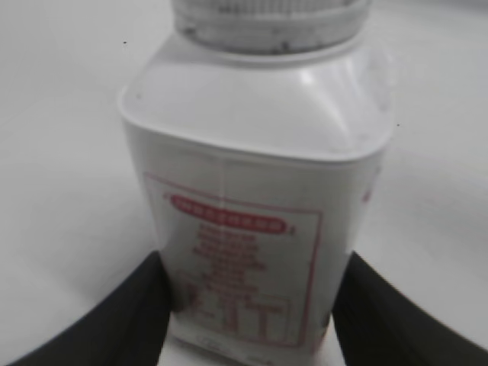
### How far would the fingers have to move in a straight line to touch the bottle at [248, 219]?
4.6 cm

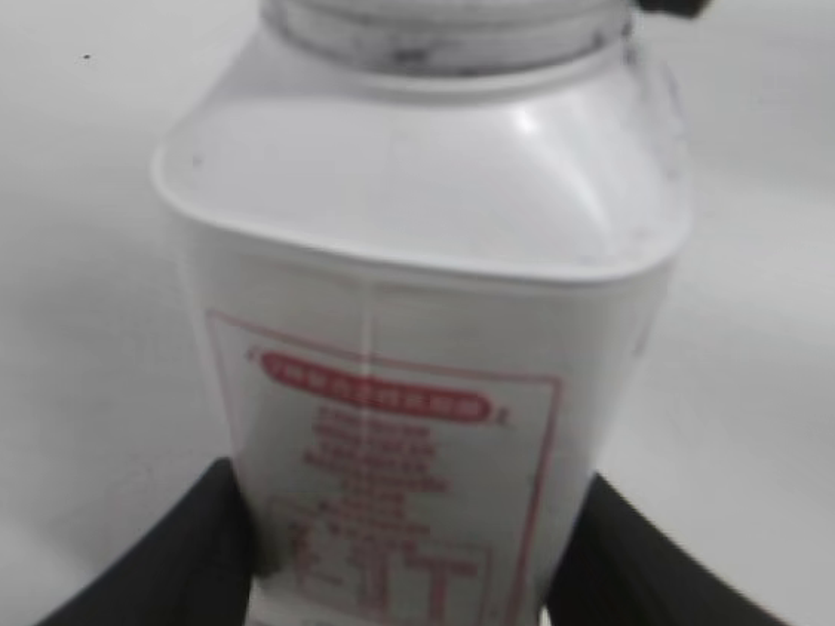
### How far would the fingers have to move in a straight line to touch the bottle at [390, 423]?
4.3 cm

